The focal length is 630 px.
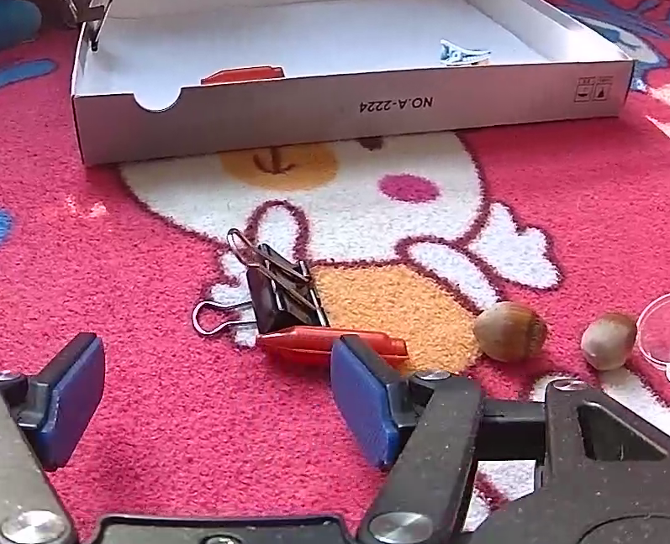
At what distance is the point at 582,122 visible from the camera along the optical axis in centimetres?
32.6

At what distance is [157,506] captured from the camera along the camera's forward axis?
15.0cm

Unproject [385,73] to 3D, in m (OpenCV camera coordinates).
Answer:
(0.024, -0.089, 0.274)

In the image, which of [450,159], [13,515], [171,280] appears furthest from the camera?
[450,159]

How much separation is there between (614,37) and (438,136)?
0.792ft

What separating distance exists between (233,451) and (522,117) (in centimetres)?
23.2

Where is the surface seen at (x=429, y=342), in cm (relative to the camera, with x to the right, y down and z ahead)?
(3.1, 2.3, 20.0)

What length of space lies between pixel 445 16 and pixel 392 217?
262mm

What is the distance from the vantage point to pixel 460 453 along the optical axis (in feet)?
0.27

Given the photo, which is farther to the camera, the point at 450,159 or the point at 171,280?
the point at 450,159

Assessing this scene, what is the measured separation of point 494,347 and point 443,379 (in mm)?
88

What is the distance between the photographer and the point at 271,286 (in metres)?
0.20

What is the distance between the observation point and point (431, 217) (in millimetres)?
252

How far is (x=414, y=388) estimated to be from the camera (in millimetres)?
108

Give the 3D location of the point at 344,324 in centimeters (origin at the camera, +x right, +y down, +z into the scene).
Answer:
(0.3, 1.7, 20.5)

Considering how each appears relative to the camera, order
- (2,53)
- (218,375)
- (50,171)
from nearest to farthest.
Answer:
(218,375)
(50,171)
(2,53)

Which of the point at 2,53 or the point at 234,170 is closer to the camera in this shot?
the point at 234,170

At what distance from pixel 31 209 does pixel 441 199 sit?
6.84 inches

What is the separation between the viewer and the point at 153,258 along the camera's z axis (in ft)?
0.74

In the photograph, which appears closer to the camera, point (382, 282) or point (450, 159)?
point (382, 282)

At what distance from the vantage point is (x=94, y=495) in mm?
150

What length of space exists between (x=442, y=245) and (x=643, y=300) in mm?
84

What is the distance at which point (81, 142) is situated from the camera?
255 millimetres
